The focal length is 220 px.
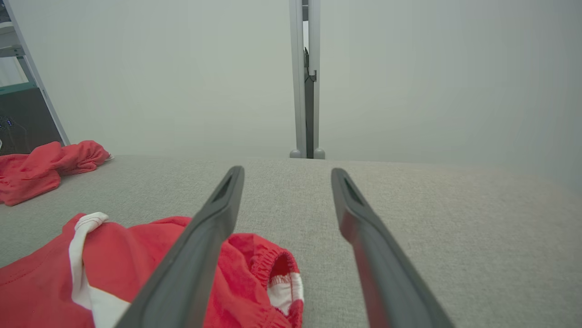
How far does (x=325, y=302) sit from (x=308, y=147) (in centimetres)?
62.9

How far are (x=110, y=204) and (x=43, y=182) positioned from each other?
183 mm

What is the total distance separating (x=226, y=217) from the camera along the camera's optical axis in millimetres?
83

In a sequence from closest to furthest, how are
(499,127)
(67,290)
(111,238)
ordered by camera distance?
(67,290) → (111,238) → (499,127)

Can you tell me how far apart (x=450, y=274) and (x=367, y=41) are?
1.983ft

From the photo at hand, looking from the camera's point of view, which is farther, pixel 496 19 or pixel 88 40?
pixel 88 40

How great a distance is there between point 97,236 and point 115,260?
1.84 inches

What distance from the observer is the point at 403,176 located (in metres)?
0.363

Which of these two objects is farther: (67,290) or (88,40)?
(88,40)

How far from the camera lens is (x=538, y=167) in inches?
25.81

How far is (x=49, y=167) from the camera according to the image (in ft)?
1.281

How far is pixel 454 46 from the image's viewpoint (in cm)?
57.5

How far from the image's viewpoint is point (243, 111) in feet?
2.447

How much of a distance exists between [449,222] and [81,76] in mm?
1141

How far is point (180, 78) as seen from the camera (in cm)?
72.8

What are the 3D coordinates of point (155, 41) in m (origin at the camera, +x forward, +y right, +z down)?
(0.691, -0.426, -0.378)

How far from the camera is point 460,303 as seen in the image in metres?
0.177

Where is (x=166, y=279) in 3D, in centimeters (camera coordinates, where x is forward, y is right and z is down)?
(5.6, -3.2, 3.1)

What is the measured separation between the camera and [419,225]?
0.836 ft

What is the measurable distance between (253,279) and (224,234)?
97 millimetres

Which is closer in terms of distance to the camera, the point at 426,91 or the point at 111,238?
the point at 111,238

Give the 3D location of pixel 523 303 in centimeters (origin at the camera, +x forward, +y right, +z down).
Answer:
(17.2, 19.5, 11.8)

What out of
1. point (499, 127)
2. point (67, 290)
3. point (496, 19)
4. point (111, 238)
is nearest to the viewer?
point (67, 290)
